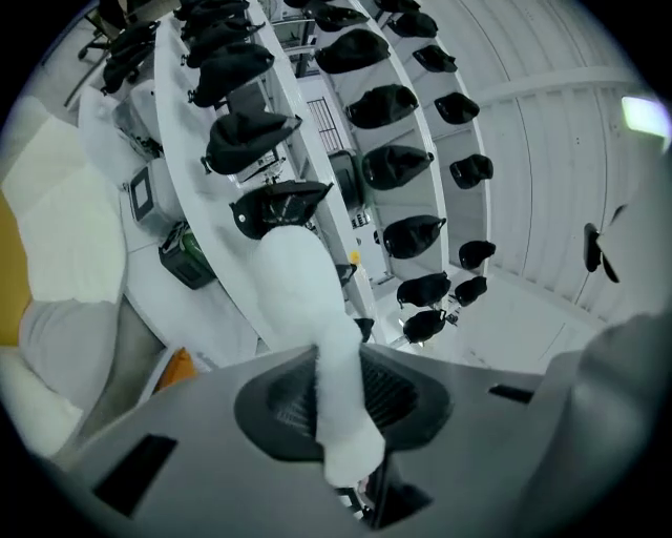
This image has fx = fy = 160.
point 338,214 depth value = 46.0 cm.
farther one between point 396,248 and point 461,209 = Point 461,209.
point 439,282 depth estimate = 59.9 cm.
viewer distance to point 300,144 = 37.4 cm.
